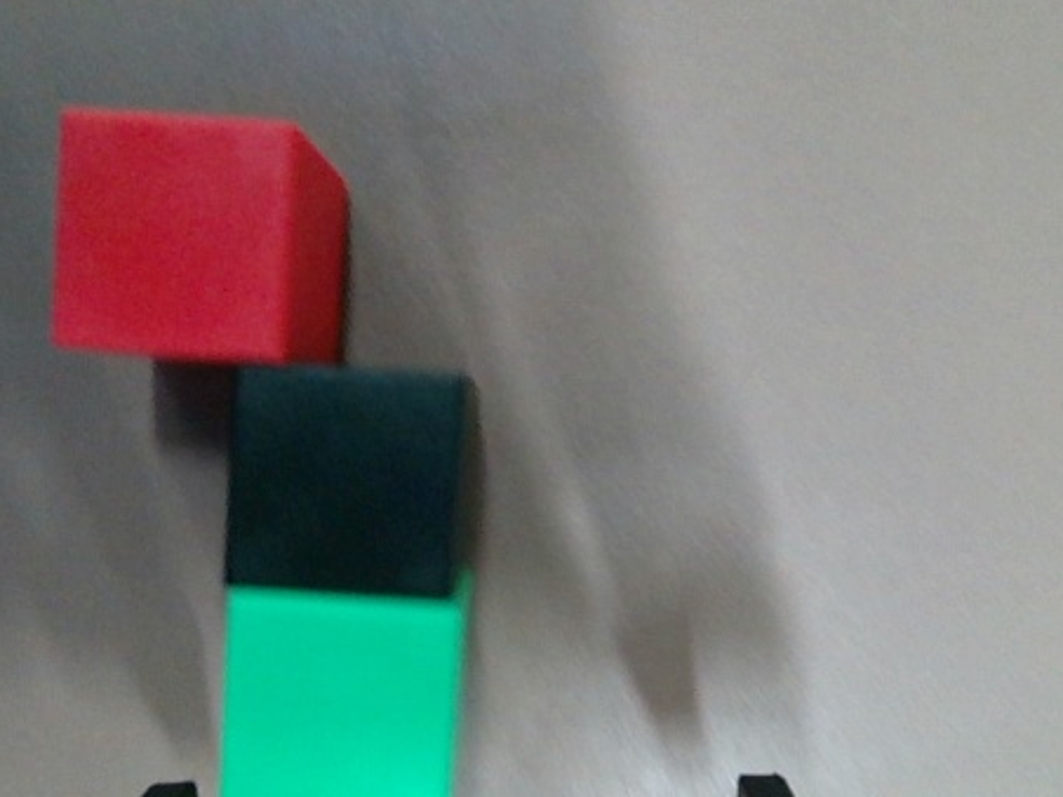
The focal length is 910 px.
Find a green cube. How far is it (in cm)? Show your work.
Pixel: (344, 682)
Opposite edges: (227, 697), (460, 706)
Size in the image = √((460 − 227)² + (706 − 697)²) = 233 px
True size ≈ 3.3 cm
Depth = focal length × true size ÷ size in the image = 910 × 3.3 ÷ 233 = 12.9 cm
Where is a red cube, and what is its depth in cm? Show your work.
Pixel: (203, 224)
Opposite edges: (195, 361), (207, 116)
Size in the image = √((207 − 195)² + (361 − 116)²) = 245 px
True size ≈ 3.3 cm
Depth = focal length × true size ÷ size in the image = 910 × 3.3 ÷ 245 = 12.3 cm
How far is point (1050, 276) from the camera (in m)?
0.170
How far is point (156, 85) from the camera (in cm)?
16.6
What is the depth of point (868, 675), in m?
0.173
